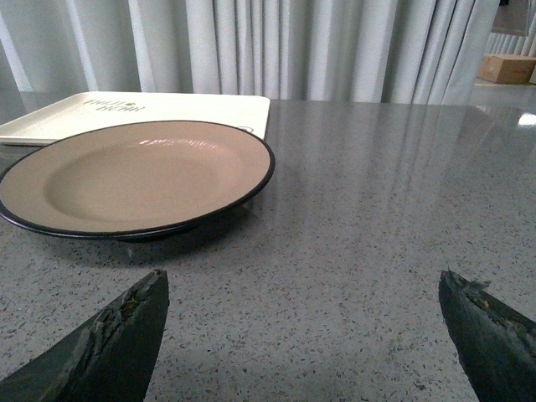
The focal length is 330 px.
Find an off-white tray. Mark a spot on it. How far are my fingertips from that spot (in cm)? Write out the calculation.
Where the fingertips would meet: at (294, 280), depth ≈ 10.0 cm
Off-white tray: at (85, 112), depth ≈ 59.9 cm
Forward = object depth - fingertip depth = 59.9 - 10.0 = 49.9 cm
Right of the fingertips ≈ -33.9 cm
Down from the fingertips ≈ -19.0 cm
Distance = sqrt(forward^2 + right^2 + down^2) = sqrt(49.9^2 + (-33.9)^2 + (-19.0)^2) = 63.2 cm
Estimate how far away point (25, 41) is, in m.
0.675
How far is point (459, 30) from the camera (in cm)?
61.8
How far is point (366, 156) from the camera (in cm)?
44.6
